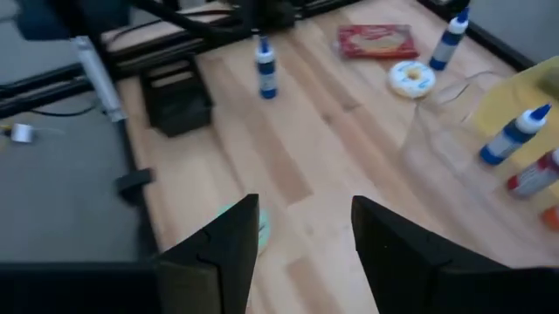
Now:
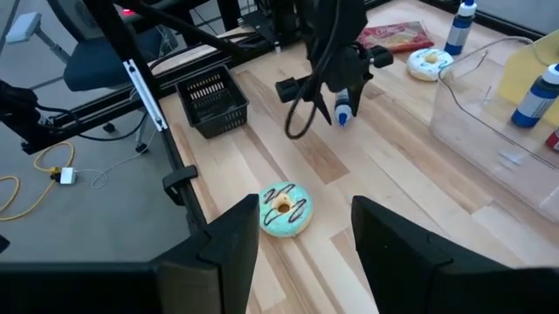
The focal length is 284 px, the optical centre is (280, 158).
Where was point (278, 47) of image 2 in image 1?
[256, 35]
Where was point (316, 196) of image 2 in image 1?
[275, 218]
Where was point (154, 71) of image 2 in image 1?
[114, 46]
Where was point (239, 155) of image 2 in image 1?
[201, 160]
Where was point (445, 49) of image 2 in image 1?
[429, 63]
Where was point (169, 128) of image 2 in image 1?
[127, 119]
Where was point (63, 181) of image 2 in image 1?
[17, 139]
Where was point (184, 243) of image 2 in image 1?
on the gripper
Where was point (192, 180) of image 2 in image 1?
[146, 187]
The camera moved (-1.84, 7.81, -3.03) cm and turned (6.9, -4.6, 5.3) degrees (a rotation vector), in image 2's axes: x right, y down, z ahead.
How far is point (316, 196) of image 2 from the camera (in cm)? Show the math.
Match in image 1: (275, 218)
Lens distortion: small
Without the rotation = (275, 218) rotated by (-6.9, 4.6, -5.3) degrees = (305, 254)
Parallax in y = 254 - 196 = 58 px
Pixels from centre = 254 - 158 = 96 px
Depth = (focal length × move down - pixels from centre × move ahead) / parallax = (284 × 7.81 - 96 × (-3.03)) / 58 = (2218.04 - (-290.88)) / 58 = 2508.92 / 58 = 43.3 cm
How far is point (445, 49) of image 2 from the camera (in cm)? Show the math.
Match in image 1: (429, 63)
Lens distortion: small
Without the rotation = (429, 63) rotated by (-6.9, 4.6, -5.3) degrees = (445, 82)
Parallax in y = 82 - 49 = 33 px
Pixels from centre = 82 - 158 = -76 px
Depth = (focal length × move down - pixels from centre × move ahead) / parallax = (284 × 7.81 - (-76) × (-3.03)) / 33 = (2218.04 - 230.28) / 33 = 1987.76 / 33 = 60.2 cm
